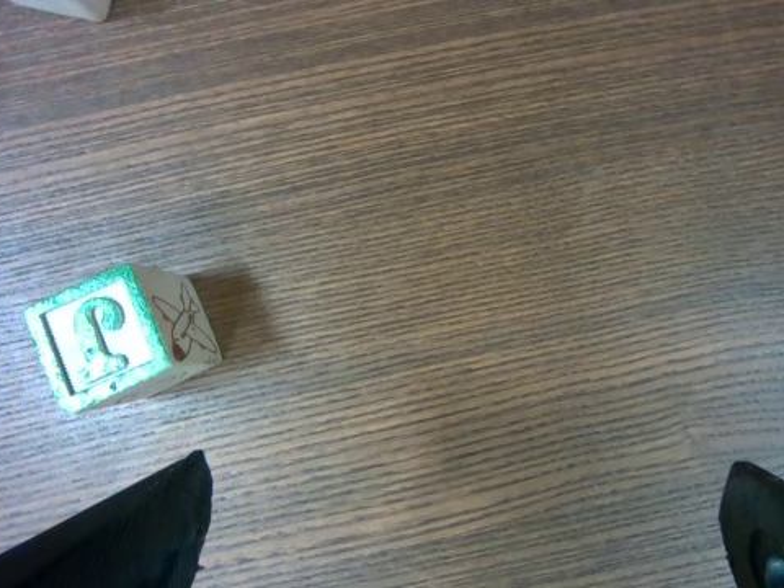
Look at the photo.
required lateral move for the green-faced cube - Left.
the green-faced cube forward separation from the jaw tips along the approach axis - 4.4 centimeters.
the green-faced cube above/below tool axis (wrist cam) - Up 0.6 centimeters.
